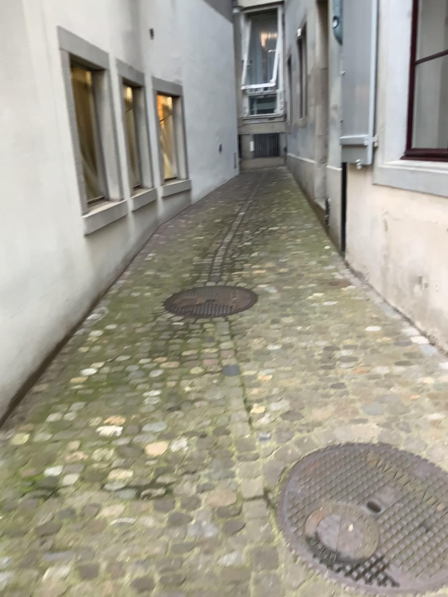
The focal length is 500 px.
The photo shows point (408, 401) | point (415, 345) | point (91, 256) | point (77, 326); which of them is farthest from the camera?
point (91, 256)

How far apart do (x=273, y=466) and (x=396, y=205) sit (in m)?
2.05

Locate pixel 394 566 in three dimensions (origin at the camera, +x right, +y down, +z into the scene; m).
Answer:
(0.57, 0.91, 1.65)

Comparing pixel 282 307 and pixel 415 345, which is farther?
pixel 282 307

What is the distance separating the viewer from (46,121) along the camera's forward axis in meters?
3.10

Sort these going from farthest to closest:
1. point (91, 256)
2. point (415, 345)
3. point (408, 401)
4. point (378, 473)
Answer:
point (91, 256)
point (415, 345)
point (408, 401)
point (378, 473)

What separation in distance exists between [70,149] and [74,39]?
32.7 inches

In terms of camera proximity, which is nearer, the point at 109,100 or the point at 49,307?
the point at 49,307

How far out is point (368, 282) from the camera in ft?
13.1

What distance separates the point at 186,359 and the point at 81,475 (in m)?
1.05

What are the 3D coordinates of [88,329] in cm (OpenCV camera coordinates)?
(-96, 26, 357)

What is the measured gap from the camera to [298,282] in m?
4.17

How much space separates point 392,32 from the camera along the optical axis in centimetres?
339

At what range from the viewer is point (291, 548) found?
1748mm

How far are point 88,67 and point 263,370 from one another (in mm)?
2860

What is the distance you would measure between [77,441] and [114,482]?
386 mm

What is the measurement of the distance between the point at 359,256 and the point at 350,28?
1.87 metres

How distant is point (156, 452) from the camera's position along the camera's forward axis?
2266 mm

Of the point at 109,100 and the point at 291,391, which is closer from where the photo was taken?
the point at 291,391

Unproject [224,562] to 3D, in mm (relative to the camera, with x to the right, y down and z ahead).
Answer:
(3, 930, 1711)

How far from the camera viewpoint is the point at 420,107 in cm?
350

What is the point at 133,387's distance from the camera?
281cm

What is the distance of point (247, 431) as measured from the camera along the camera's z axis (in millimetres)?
2354
